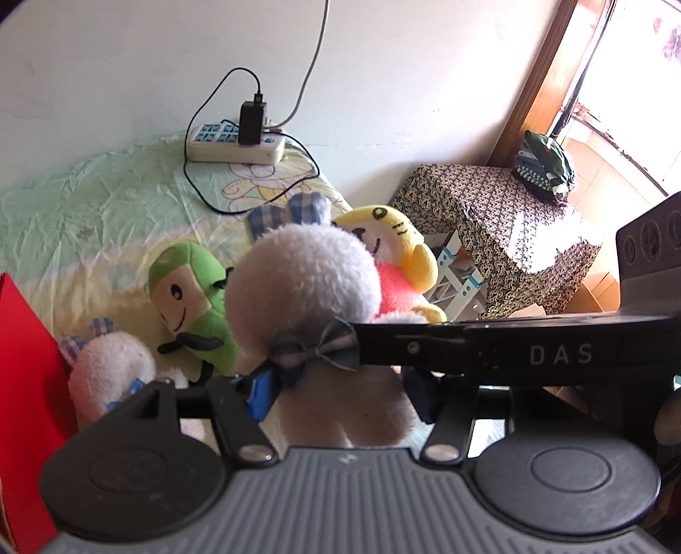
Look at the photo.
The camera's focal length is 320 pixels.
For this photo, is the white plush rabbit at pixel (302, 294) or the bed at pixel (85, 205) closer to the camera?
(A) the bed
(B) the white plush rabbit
B
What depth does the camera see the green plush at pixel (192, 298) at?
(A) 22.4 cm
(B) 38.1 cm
A
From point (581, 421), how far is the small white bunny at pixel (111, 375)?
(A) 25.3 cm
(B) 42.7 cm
A
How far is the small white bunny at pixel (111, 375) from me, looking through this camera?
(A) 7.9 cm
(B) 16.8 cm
B
